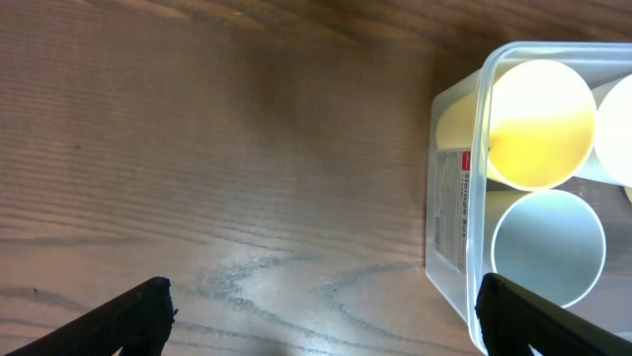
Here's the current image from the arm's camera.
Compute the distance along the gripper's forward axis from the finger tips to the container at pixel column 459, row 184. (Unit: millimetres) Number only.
113
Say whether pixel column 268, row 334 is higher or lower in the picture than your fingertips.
lower
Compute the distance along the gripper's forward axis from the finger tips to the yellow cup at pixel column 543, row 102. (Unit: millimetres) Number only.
143
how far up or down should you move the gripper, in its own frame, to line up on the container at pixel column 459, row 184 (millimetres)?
down: 22
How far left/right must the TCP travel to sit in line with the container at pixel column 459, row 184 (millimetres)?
right: 91
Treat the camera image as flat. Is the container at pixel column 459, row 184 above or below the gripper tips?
above
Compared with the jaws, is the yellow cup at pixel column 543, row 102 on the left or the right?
right
